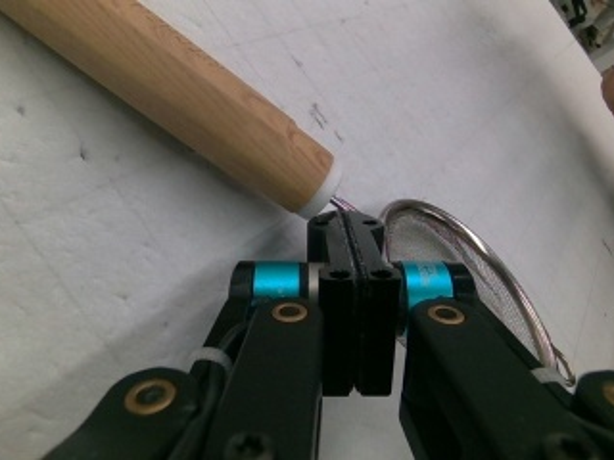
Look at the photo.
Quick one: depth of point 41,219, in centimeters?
8.0 cm.
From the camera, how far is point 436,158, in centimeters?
Roughly 16.9 cm.
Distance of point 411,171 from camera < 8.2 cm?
no
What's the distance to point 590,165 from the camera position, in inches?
It's 10.9 in away.
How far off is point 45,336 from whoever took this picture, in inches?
2.9 in or so.
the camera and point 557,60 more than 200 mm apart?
yes
